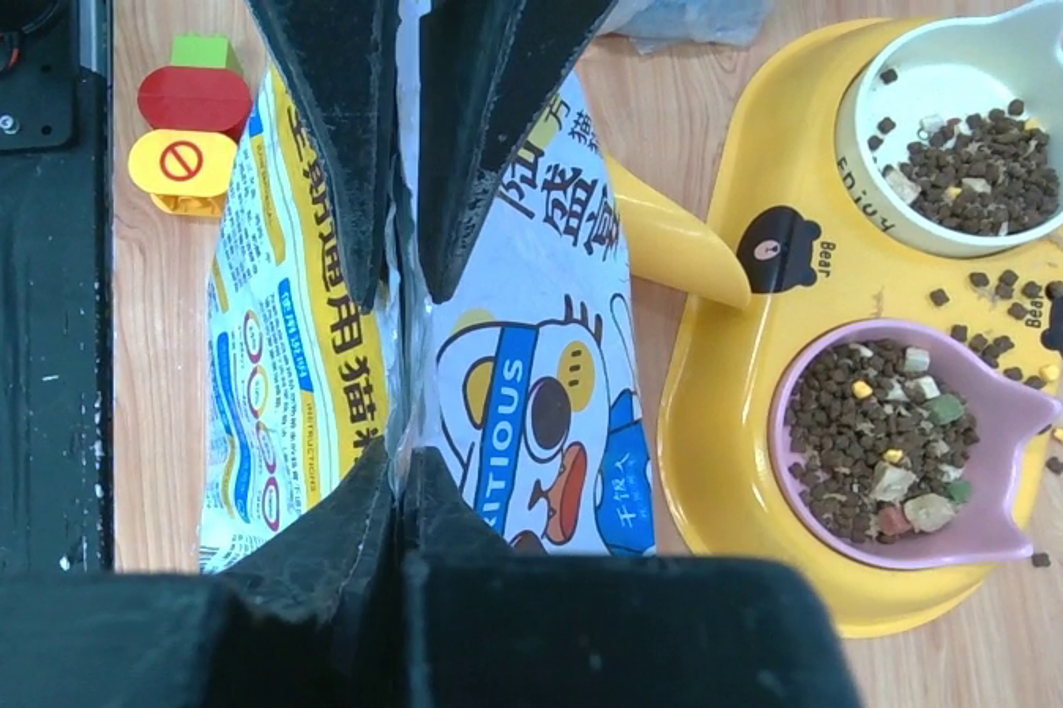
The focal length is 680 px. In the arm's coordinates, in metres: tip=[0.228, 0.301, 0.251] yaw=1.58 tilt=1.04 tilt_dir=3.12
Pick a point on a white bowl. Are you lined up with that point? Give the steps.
White bowl: at (939, 71)
Going straight down, the gripper lands at: (403, 475)
Offset right in the image ≈ 0.307 m
Offset up in the image ≈ 0.228 m
Image right, in the arm's axes = (cos(yaw), sin(yaw)) = (cos(1.58), sin(1.58)) = (-0.009, 1.000)
Image up, in the arm's axes = (-sin(yaw), cos(yaw)) = (-1.000, -0.009)
Move = offset right · image right + offset up · image up = 0.307 · (-0.009, 1.000) + 0.228 · (-1.000, -0.009) = (-0.231, 0.305) m
New position = tip + move = (0.228, 0.301) + (-0.231, 0.305) = (-0.003, 0.606) m
Distance to move = √((-0.231)² + 0.305²) = 0.383 m
Lined up (within 0.02 m)? 0.383 ≥ 0.02, so no
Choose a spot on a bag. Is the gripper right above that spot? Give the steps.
Bag: at (302, 341)
Going straight down, the gripper lands at: (403, 475)
Offset right in the image ≈ -0.030 m
Offset up in the image ≈ 0.033 m
Image right, in the arm's axes = (cos(yaw), sin(yaw)) = (cos(1.58), sin(1.58)) = (-0.009, 1.000)
Image up, in the arm's axes = (-sin(yaw), cos(yaw)) = (-1.000, -0.009)
Move = offset right · image right + offset up · image up = -0.030 · (-0.009, 1.000) + 0.033 · (-1.000, -0.009) = (-0.033, -0.030) m
New position = tip + move = (0.228, 0.301) + (-0.033, -0.030) = (0.195, 0.271) m
Distance to move = √((-0.033)² + (-0.030)²) = 0.045 m
Lined up (within 0.02 m)? 0.045 ≥ 0.02, so no
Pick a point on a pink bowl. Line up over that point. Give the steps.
Pink bowl: at (1010, 402)
Going straight down, the gripper lands at: (403, 475)
Offset right in the image ≈ 0.306 m
Offset up in the image ≈ 0.033 m
Image right, in the arm's axes = (cos(yaw), sin(yaw)) = (cos(1.58), sin(1.58)) = (-0.009, 1.000)
Image up, in the arm's axes = (-sin(yaw), cos(yaw)) = (-1.000, -0.009)
Move = offset right · image right + offset up · image up = 0.306 · (-0.009, 1.000) + 0.033 · (-1.000, -0.009) = (-0.036, 0.306) m
New position = tip + move = (0.228, 0.301) + (-0.036, 0.306) = (0.192, 0.607) m
Distance to move = √((-0.036)² + 0.306²) = 0.308 m
Lined up before moving (within 0.02 m)? 0.308 ≥ 0.02, so no
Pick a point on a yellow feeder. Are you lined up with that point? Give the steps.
Yellow feeder: at (719, 393)
Going straight down, the gripper lands at: (403, 475)
Offset right in the image ≈ 0.170 m
Offset up in the image ≈ 0.042 m
Image right, in the arm's axes = (cos(yaw), sin(yaw)) = (cos(1.58), sin(1.58)) = (-0.009, 1.000)
Image up, in the arm's axes = (-sin(yaw), cos(yaw)) = (-1.000, -0.009)
Move = offset right · image right + offset up · image up = 0.170 · (-0.009, 1.000) + 0.042 · (-1.000, -0.009) = (-0.044, 0.170) m
New position = tip + move = (0.228, 0.301) + (-0.044, 0.170) = (0.184, 0.471) m
Distance to move = √((-0.044)² + 0.170²) = 0.176 m
Lined up (within 0.02 m)? 0.176 ≥ 0.02, so no
